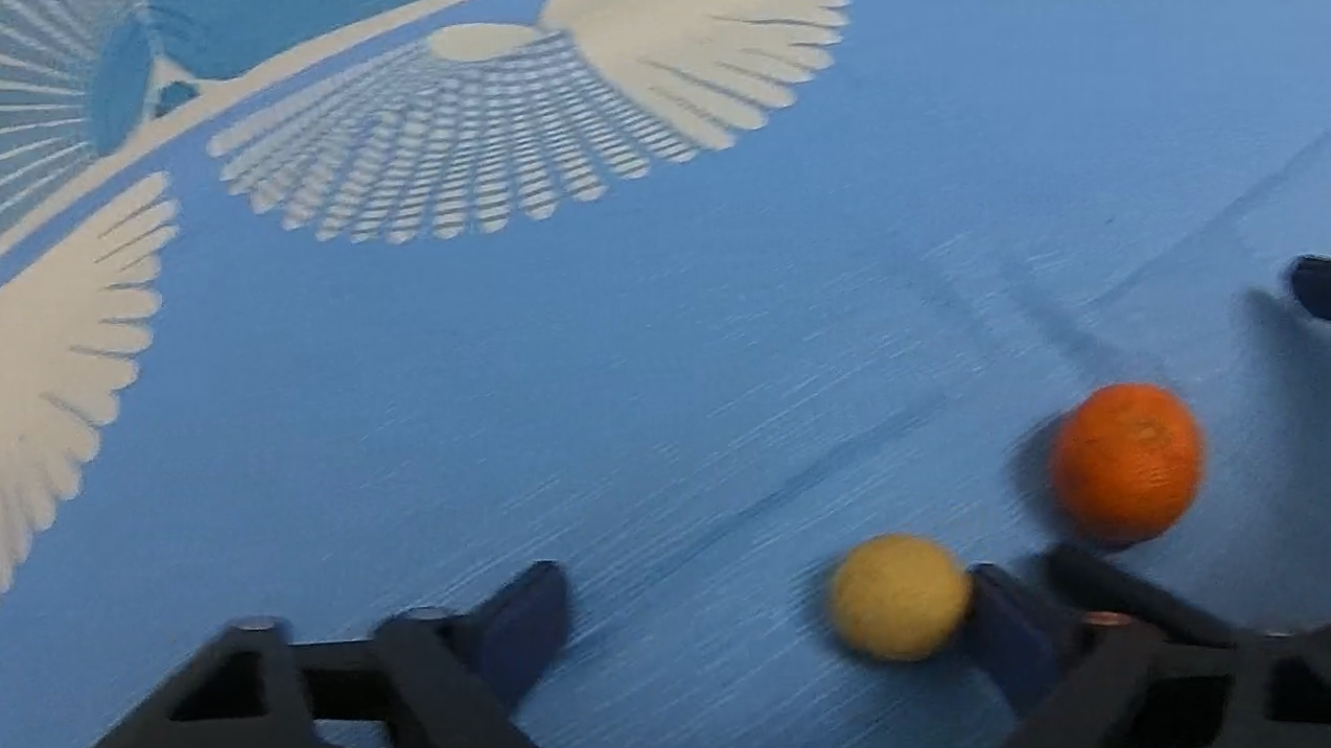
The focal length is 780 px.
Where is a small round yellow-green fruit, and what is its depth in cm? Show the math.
Location: (896, 592)
Endpoints: (833, 576), (962, 619)
Span in the image = sqrt((962 - 833)^2 + (619 - 576)^2) = 136 px
Actual span ≈ 2.6 cm
Depth = focal length * actual span / span in the image = 780 * 2.6 / 136 = 14.9 cm
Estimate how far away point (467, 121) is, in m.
0.25
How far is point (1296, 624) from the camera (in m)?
0.14
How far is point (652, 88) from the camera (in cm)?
25.4
